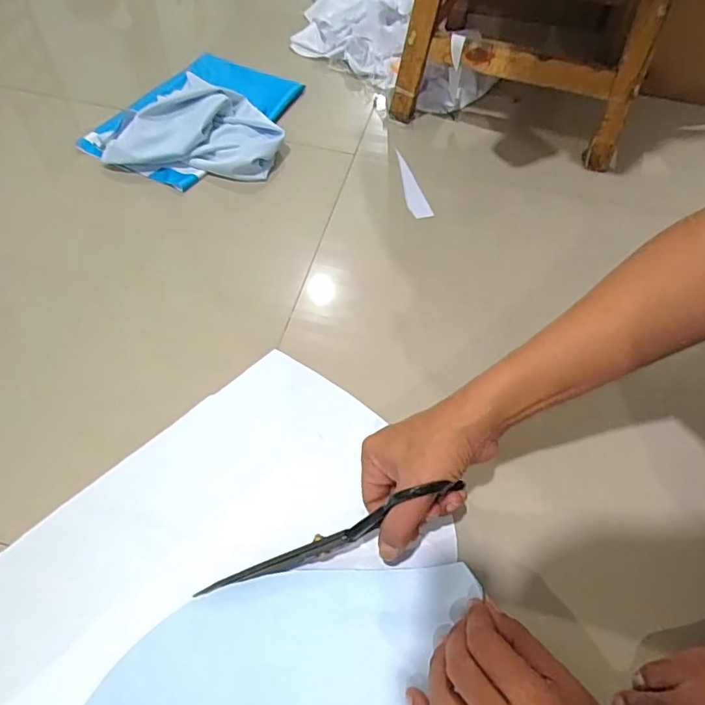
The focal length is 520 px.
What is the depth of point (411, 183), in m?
0.711
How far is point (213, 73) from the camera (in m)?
0.722
